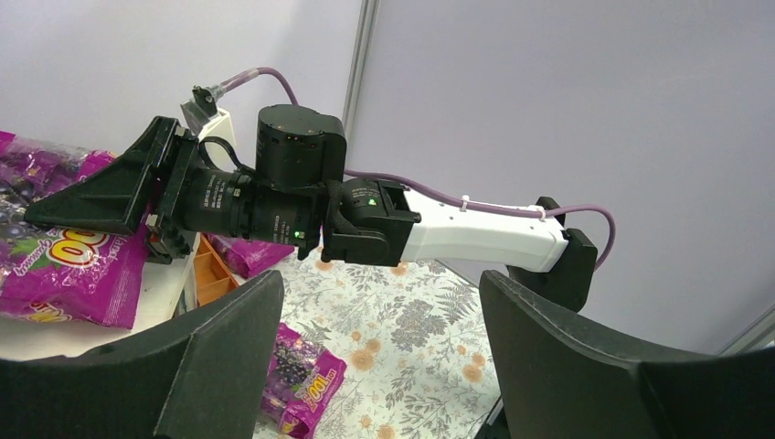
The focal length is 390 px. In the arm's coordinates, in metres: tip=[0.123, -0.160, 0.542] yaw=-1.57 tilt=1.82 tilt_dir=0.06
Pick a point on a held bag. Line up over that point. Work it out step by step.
Held bag: pixel (56, 266)
Going straight down, the gripper lands: below the image
Offset right in the image ≈ -0.206 m
Offset up in the image ≈ 0.094 m
Image right, in the arm's axes = (cos(yaw), sin(yaw)) = (cos(-1.57), sin(-1.57)) = (0.001, -1.000)
Image up, in the arm's axes = (-sin(yaw), cos(yaw)) = (1.000, 0.001)
Move = offset right * image right + offset up * image up = -0.206 * (0.001, -1.000) + 0.094 * (1.000, 0.001) = (0.094, 0.206) m
Target = tip + move = (0.123, -0.160) + (0.094, 0.206) = (0.217, 0.046) m
Length of the move = sqrt(0.094^2 + 0.206^2) = 0.226 m
Lined up before moving (within 0.02 m)? 0.226 >= 0.02, so no
